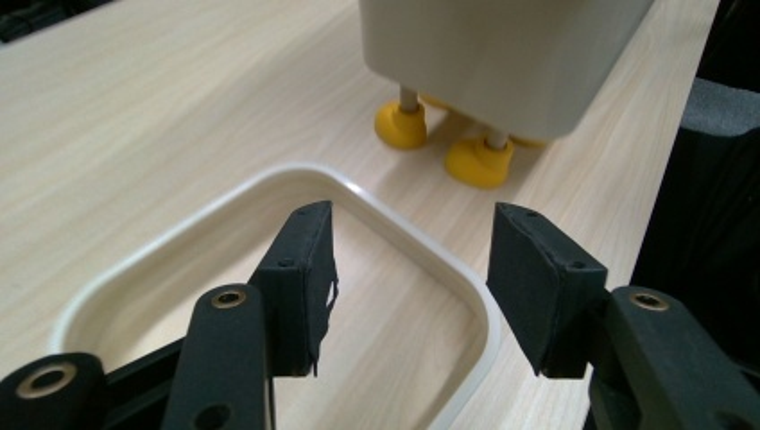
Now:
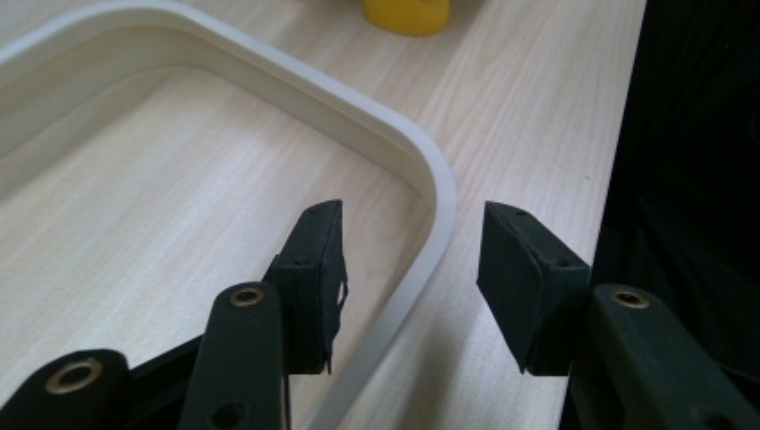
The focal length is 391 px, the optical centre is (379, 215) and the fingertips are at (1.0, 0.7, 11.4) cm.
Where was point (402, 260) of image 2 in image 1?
[462, 361]
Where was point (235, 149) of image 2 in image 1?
[350, 266]
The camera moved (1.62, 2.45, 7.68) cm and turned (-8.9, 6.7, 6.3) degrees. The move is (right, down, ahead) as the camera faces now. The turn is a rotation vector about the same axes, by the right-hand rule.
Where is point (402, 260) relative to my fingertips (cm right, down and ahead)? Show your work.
In image 1: (462, 361)
Lens distortion: small, but the shift is too small to rely on once the turn is undone
Depth by eye: about 14.2 cm
Right of the camera = (x - centre x) * depth / focal length = (402 - 379) * 14.2 / 391 = 0.8 cm
Down from the camera = (y - centre y) * depth / focal length = (260 - 215) * 14.2 / 391 = 1.6 cm
From the fingertips = (right, down, depth) - fingertips = (0.8, 1.6, 14.2) - (1.0, 0.7, 11.4) = (-0.2, 0.9, 2.8) cm
Between the fingers? no
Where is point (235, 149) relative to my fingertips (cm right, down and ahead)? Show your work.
In image 1: (350, 266)
Lens distortion: small
Without the rotation = (350, 266) rotated by (8.9, -6.7, -6.3) degrees = (306, 211)
Disparity in x = 306 - 235 = 71 px
Pixels from centre = 306 - 379 = -73 px
Depth = (focal length * move right - pixels from centre * move ahead) / disparity = (391 * 1.62 - (-73) * 7.68) / 71 = (633.42 - (-560.64)) / 71 = 1194.06 / 71 = 16.8 cm
Right of the camera = (x - centre x) * depth / focal length = (235 - 379) * 16.8 / 391 = -6.2 cm
Down from the camera = (y - centre y) * depth / focal length = (149 - 215) * 16.8 / 391 = -2.8 cm
From the fingertips = (right, down, depth) - fingertips = (-6.2, -2.8, 16.8) - (1.0, 0.7, 11.4) = (-7.2, -3.5, 5.4) cm
Between the fingers? no
